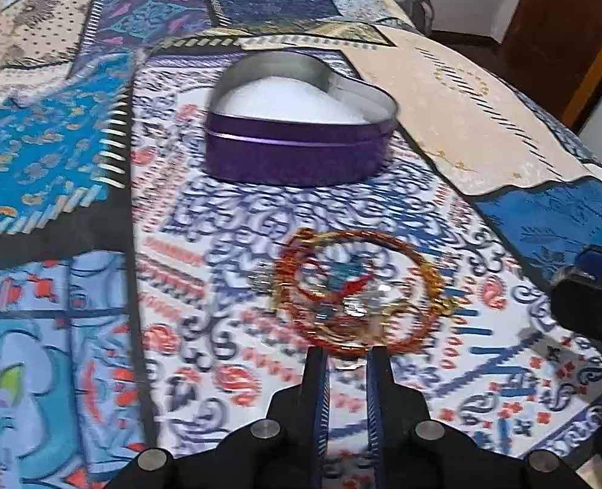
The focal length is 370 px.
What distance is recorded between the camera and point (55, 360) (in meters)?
0.118

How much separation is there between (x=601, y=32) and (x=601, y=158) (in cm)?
81.0

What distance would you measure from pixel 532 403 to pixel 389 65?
0.288m

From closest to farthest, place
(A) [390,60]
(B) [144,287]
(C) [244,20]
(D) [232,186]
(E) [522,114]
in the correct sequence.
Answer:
1. (B) [144,287]
2. (D) [232,186]
3. (E) [522,114]
4. (A) [390,60]
5. (C) [244,20]

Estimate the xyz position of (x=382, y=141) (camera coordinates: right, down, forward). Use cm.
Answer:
(3.9, -5.1, 17.5)

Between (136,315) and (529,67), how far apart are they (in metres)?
2.142

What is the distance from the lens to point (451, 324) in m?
0.129

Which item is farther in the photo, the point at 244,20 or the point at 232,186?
the point at 244,20

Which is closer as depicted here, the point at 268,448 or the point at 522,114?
the point at 268,448

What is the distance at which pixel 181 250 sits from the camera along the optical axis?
0.155 meters

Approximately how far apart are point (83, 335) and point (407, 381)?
0.418ft

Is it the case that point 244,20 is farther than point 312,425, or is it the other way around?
point 244,20

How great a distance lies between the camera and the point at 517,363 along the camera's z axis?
4.42 inches

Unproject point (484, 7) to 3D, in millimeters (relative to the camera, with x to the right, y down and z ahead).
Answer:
(979, -1374, 1594)

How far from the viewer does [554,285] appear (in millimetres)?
96

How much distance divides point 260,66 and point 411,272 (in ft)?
0.505

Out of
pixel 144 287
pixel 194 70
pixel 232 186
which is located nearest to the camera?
pixel 144 287

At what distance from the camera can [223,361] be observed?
124mm

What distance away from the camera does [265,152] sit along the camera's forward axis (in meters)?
0.161

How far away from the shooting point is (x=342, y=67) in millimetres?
271

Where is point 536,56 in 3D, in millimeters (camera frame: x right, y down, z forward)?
(1194, -1027, 1483)

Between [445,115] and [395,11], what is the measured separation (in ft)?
1.646

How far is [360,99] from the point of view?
0.198 m
